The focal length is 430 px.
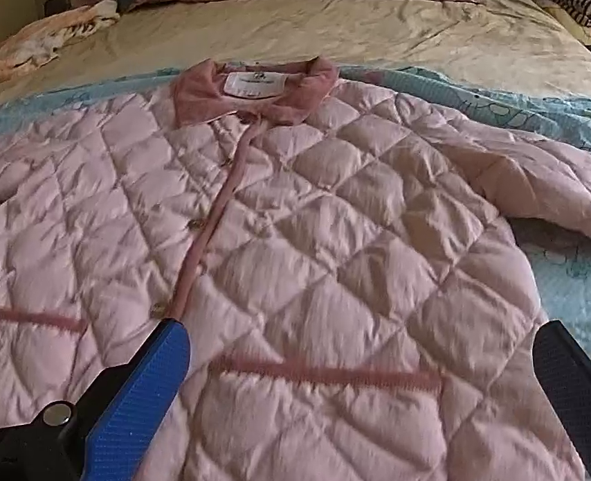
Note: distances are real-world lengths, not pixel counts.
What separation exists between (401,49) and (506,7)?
1.932 ft

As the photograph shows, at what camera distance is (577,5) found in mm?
1131

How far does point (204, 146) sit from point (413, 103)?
263 millimetres

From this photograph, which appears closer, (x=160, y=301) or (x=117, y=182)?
(x=160, y=301)

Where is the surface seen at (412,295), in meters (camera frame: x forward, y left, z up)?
(0.281, -0.079, -0.038)

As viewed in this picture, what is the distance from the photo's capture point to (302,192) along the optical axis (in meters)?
0.389

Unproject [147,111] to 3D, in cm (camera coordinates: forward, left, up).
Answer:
(53.8, 20.8, 16.9)

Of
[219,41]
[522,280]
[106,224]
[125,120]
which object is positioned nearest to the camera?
[522,280]

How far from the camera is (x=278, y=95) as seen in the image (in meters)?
0.566

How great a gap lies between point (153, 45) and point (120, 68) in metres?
0.160

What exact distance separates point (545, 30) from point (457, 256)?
918 millimetres

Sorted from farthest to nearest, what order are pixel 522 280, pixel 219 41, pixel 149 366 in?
pixel 219 41, pixel 522 280, pixel 149 366

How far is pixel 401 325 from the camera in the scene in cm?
26.5

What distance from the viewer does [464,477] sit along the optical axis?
0.188m

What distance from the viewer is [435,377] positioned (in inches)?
9.16

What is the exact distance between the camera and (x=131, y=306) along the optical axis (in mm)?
293

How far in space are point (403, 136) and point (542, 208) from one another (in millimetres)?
177

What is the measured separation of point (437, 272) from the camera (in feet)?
0.965

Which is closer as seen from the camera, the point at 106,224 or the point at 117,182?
the point at 106,224

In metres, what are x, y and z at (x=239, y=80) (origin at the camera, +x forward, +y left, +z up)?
(0.584, 0.087, 0.229)

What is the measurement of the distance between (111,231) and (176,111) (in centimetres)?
23.4

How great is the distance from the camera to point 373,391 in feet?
0.759
